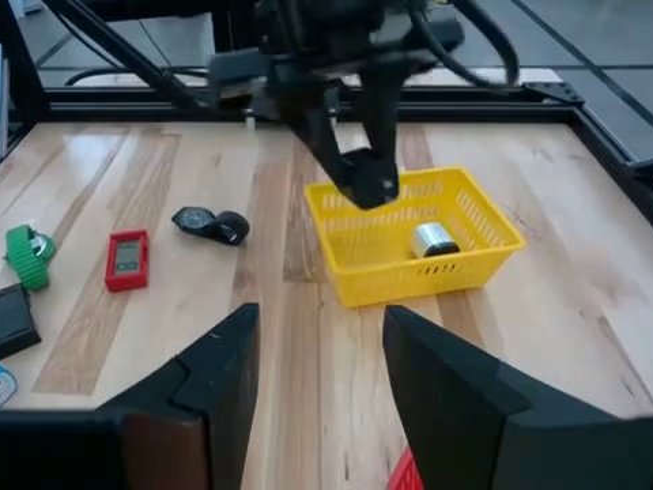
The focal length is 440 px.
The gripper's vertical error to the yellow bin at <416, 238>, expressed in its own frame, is 3.0 inches down.
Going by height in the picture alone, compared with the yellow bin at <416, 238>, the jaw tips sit lower.
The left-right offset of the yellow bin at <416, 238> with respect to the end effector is 4.4 inches right.
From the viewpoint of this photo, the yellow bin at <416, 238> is 15.5 inches away.
